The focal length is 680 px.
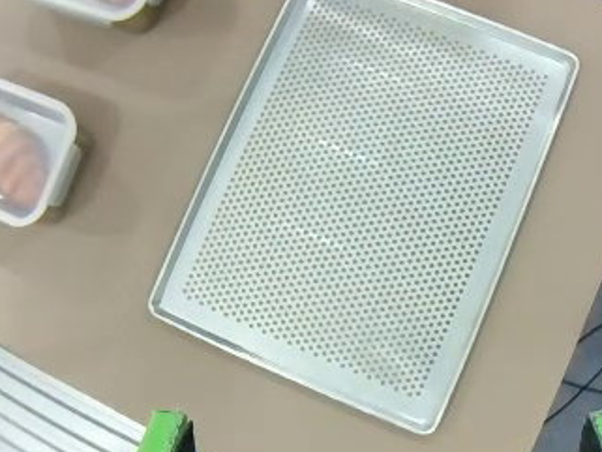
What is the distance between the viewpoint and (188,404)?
0.66 m

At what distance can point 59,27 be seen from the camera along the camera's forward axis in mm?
751

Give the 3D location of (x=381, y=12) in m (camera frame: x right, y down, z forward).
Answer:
(0.081, -0.224, 0.685)

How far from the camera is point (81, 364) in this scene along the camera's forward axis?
688 mm

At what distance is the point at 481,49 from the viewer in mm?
660

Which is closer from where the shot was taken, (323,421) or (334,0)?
(323,421)

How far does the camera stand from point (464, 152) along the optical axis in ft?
2.12

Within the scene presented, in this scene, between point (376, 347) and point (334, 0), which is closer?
point (376, 347)

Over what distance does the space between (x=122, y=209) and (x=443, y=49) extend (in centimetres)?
37.1

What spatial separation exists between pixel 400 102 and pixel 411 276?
0.572 ft

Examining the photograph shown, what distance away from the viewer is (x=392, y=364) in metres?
0.63

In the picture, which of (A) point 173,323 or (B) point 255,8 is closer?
(A) point 173,323

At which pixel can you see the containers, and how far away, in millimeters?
(2, 147), 707 millimeters

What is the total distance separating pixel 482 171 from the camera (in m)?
0.64

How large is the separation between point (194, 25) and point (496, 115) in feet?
1.11

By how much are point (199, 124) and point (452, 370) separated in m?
0.36

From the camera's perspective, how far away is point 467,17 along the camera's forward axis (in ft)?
2.16

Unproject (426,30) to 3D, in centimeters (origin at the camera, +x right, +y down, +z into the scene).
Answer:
(12.6, -20.2, 67.3)
